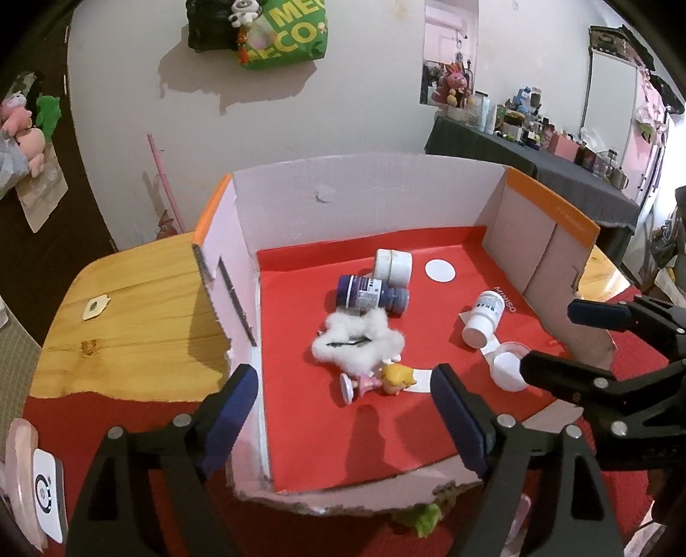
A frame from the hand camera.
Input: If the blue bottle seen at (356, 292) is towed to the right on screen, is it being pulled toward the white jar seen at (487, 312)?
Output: yes
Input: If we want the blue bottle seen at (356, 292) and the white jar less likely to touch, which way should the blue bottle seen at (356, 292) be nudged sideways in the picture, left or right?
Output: left
